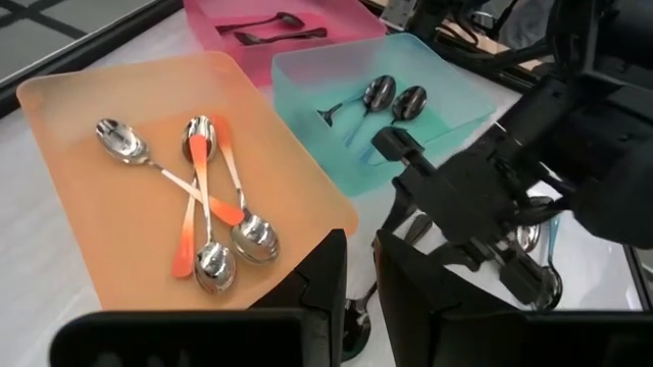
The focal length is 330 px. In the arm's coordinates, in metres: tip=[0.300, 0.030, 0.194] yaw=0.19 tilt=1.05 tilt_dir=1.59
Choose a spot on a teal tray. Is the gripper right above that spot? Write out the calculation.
Teal tray: pixel (322, 75)
Spot straight below the gripper: (275, 363)
Offset right in the picture ≈ 0.023 m
Offset up in the picture ≈ 0.342 m
Picture right, in the arm's axes = (cos(yaw), sin(yaw)) = (cos(0.19), sin(0.19)) = (0.982, 0.189)
Picture up, in the arm's axes = (-sin(yaw), cos(yaw)) = (-0.189, 0.982)
Move = offset right × picture right + offset up × picture up = 0.023 × (0.982, 0.189) + 0.342 × (-0.189, 0.982) = (-0.042, 0.340) m
Target = tip + move = (0.300, 0.030) + (-0.042, 0.340) = (0.258, 0.370) m
Distance to move = √((-0.042)² + 0.340²) = 0.343 m
Lined up (within 0.02 m)? 0.343 ≥ 0.02, so no
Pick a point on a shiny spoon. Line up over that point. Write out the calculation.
Shiny spoon: pixel (123, 143)
Spot straight below the gripper: (275, 363)
Offset right in the picture ≈ -0.164 m
Offset up in the picture ≈ 0.172 m
Picture right, in the arm's axes = (cos(yaw), sin(yaw)) = (cos(0.19), sin(0.19)) = (0.982, 0.189)
Picture up, in the arm's axes = (-sin(yaw), cos(yaw)) = (-0.189, 0.982)
Move = offset right × picture right + offset up × picture up = -0.164 × (0.982, 0.189) + 0.172 × (-0.189, 0.982) = (-0.194, 0.138) m
Target = tip + move = (0.300, 0.030) + (-0.194, 0.138) = (0.106, 0.168) m
Distance to move = √((-0.194)² + 0.138²) = 0.238 m
Lined up before moving (within 0.02 m)? 0.238 ≥ 0.02, so no
